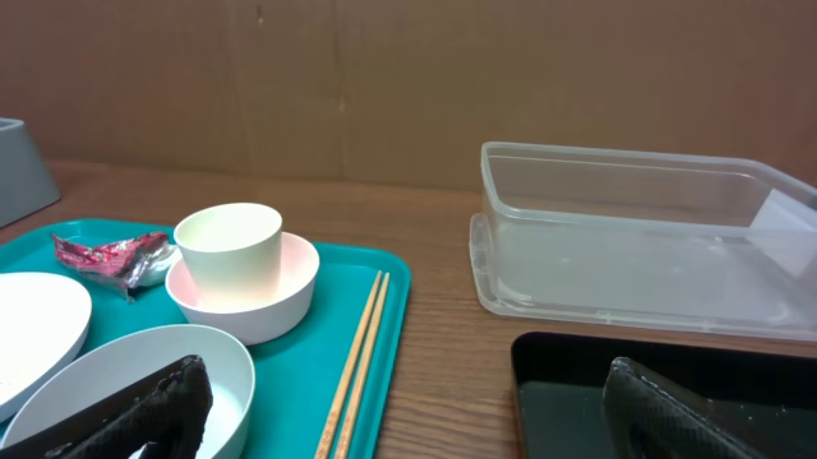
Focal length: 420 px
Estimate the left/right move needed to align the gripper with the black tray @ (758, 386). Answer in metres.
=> 0.253 to the right
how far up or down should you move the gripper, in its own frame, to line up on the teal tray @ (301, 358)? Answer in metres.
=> 0.155 down
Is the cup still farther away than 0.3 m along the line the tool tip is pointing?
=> no
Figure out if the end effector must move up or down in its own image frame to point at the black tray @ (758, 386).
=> down
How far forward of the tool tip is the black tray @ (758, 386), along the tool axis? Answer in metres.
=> 0.151
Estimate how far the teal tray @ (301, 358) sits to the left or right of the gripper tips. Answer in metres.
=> 0.081 to the left
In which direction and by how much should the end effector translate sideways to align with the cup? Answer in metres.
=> 0.143 to the left
